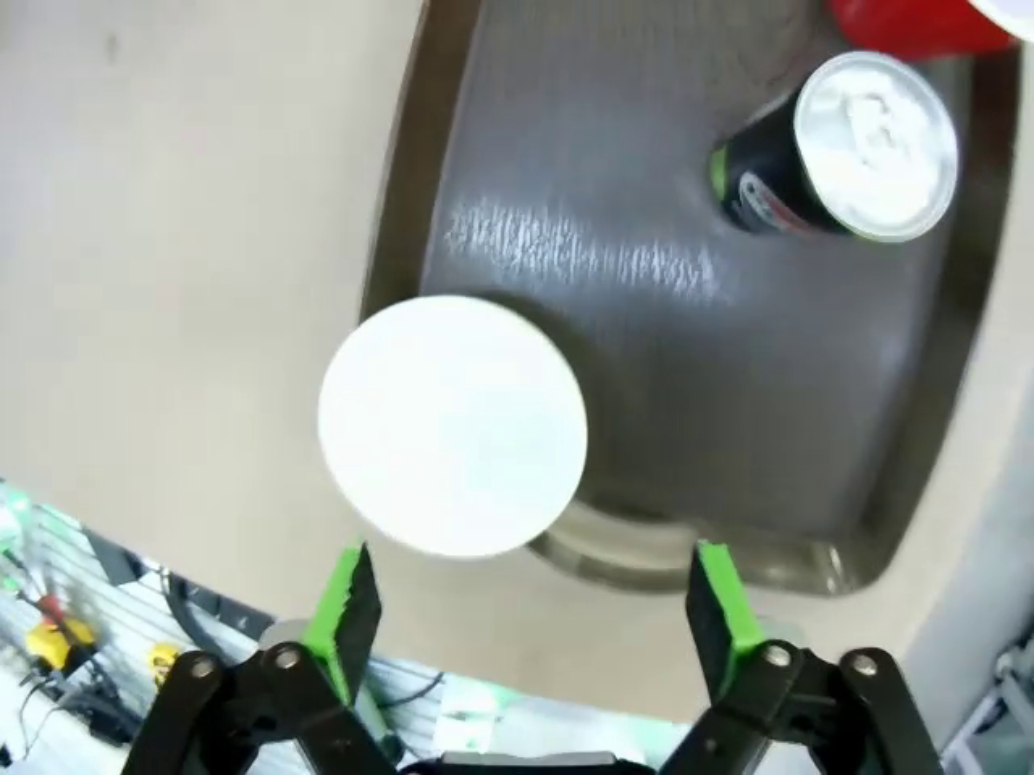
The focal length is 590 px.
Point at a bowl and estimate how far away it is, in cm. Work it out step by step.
Location: (451, 425)
Opposite edges: (317, 427), (587, 427)
Size in pixels = 587 − 317 = 270 px
Real size ≈ 11.3 cm
Depth = focal length × real size ÷ size in pixels = 590 × 11.3 ÷ 270 = 24.7 cm
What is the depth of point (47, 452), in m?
0.35
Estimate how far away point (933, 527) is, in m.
0.27
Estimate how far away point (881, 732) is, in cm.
6.9
